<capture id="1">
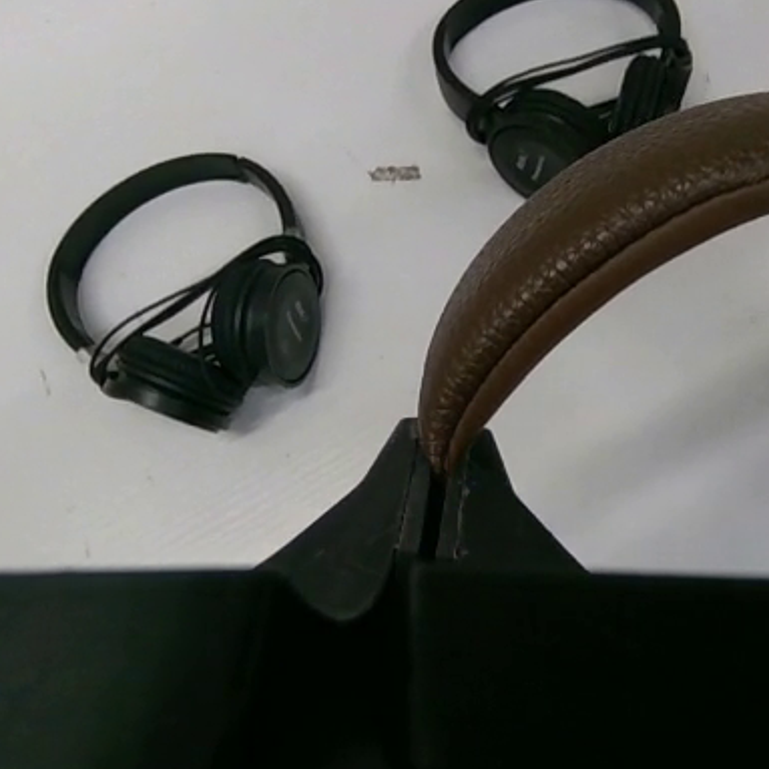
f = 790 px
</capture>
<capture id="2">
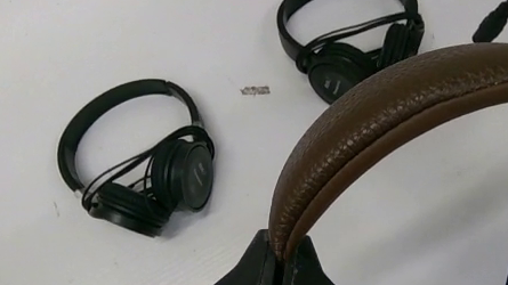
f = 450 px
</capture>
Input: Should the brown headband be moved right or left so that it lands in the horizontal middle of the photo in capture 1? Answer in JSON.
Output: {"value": "left"}
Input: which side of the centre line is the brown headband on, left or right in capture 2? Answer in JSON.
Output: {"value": "right"}
